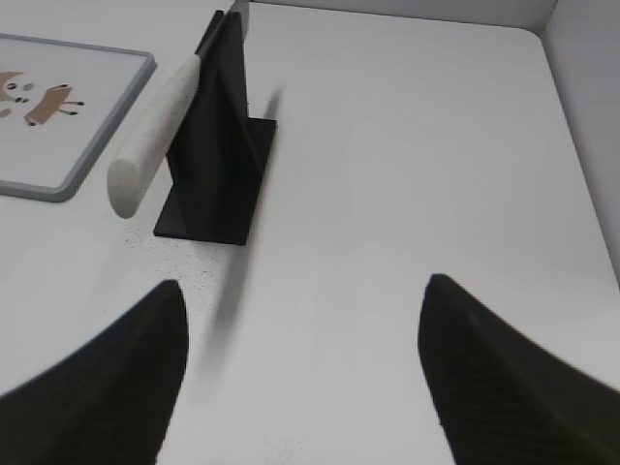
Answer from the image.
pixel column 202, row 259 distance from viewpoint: 38.8 centimetres
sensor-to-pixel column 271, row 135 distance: 47.9 centimetres
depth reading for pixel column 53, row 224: 40.6 centimetres
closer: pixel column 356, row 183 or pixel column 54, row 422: Pixel column 54, row 422
